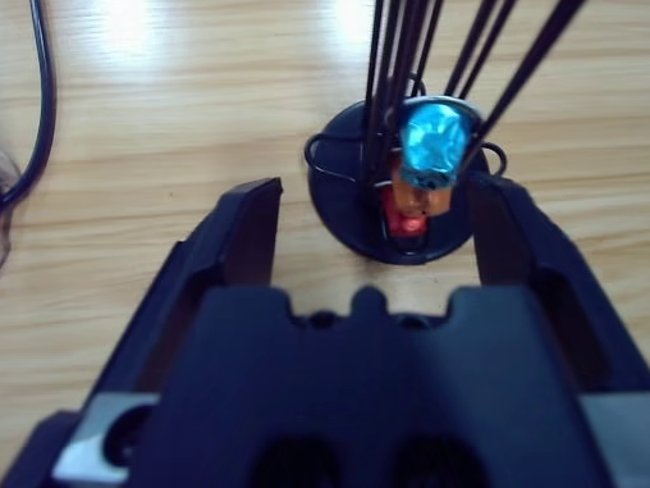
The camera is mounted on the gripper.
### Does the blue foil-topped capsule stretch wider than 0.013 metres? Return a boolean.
true

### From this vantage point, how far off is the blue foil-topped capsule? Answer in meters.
approx. 0.128 metres

